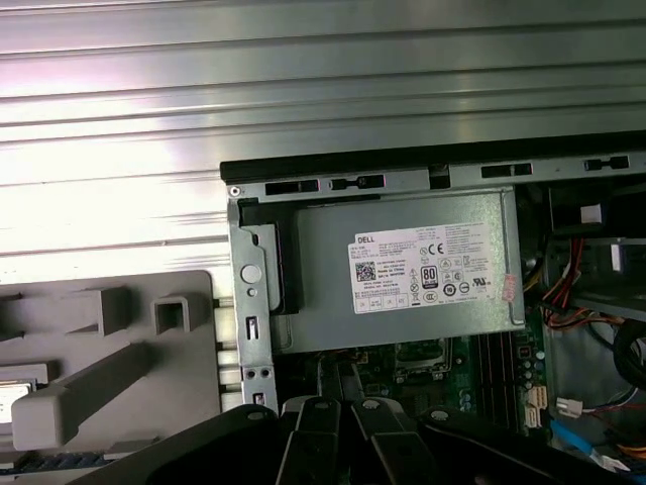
Q: distance between pixel (x=610, y=188) and pixel (x=455, y=20), in inches?
9.3 inches.
Of pixel (x=97, y=345) and pixel (x=366, y=279), which has the smaller depth?
Pixel (x=366, y=279).
What is the distance between pixel (x=471, y=65) and pixel (x=366, y=279), measured point to point, in inches?
10.7 inches.
Quick one: pixel (x=610, y=188) or pixel (x=361, y=21), which is farther out from the camera?
Pixel (x=361, y=21).
What's the depth of pixel (x=455, y=20) in this frame, in inches?
14.6 inches.
Say the depth of pixel (x=471, y=65). Use inches.
14.6 inches.
How far is pixel (x=454, y=169) from me, looking through this camera, in inches?
8.1 inches.
